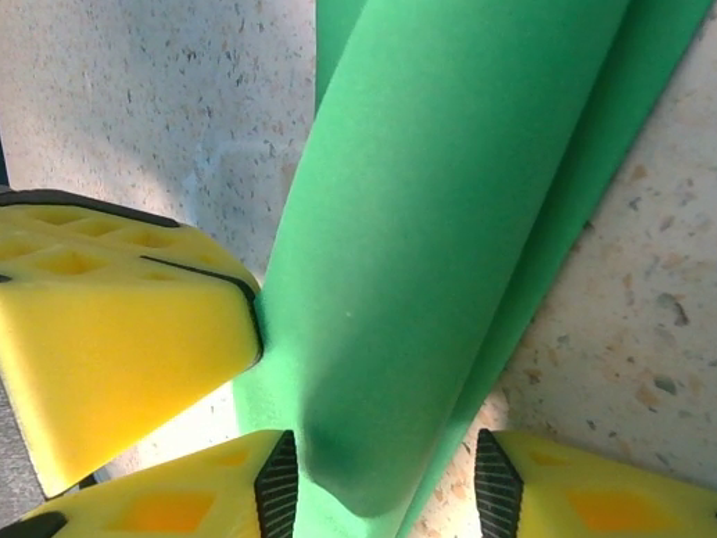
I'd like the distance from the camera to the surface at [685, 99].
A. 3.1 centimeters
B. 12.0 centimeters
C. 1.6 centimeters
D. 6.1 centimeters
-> D
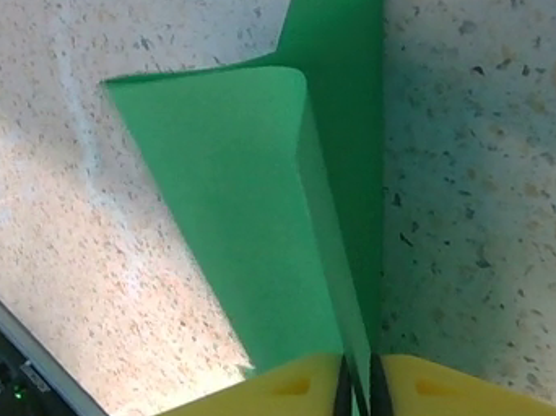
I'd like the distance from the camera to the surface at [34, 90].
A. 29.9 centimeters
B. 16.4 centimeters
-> A
